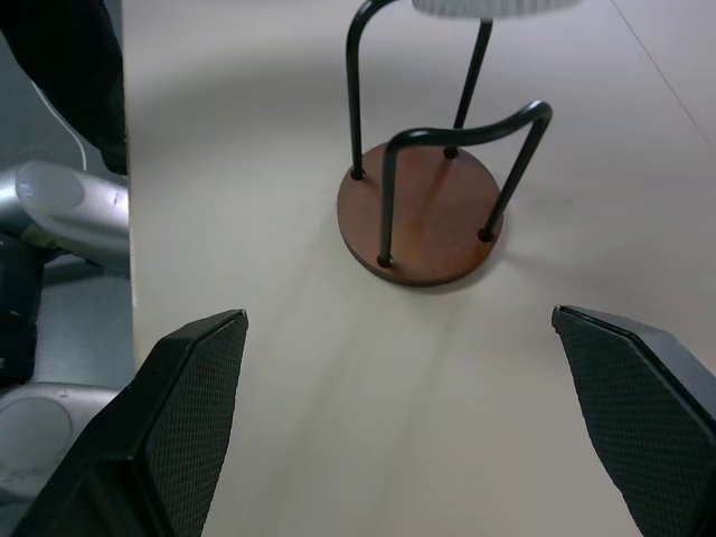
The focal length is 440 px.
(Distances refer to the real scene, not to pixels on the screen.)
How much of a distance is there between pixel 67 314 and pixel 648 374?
0.995 metres

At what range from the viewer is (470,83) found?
0.732 ft

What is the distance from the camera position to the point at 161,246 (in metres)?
0.268

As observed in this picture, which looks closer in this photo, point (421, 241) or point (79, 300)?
point (421, 241)

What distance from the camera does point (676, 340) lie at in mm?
75

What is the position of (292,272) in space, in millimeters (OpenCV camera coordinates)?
(-35, 2, 260)

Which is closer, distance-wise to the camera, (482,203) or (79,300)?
(482,203)

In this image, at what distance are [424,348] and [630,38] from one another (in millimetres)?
290

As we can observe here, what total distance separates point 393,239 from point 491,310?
69mm

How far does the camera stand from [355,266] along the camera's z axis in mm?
263

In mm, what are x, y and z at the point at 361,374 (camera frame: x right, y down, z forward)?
(5, 57, 239)

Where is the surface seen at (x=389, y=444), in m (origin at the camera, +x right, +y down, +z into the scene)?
(0.019, 0.090, 0.224)

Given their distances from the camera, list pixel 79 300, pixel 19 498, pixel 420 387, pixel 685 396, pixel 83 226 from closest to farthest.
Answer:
1. pixel 685 396
2. pixel 420 387
3. pixel 19 498
4. pixel 83 226
5. pixel 79 300

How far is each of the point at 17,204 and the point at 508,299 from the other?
19.78 inches

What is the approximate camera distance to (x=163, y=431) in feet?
0.200

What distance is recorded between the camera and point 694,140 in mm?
292

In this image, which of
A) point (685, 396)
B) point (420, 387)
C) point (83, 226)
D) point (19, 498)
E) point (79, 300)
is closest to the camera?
point (685, 396)

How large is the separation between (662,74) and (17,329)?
2.092ft

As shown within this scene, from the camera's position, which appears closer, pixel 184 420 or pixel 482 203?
pixel 184 420

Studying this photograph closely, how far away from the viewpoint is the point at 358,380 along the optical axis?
0.779ft

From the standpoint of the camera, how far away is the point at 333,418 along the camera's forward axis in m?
0.230

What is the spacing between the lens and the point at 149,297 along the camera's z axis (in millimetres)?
256

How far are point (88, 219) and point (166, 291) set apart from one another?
1.044 feet
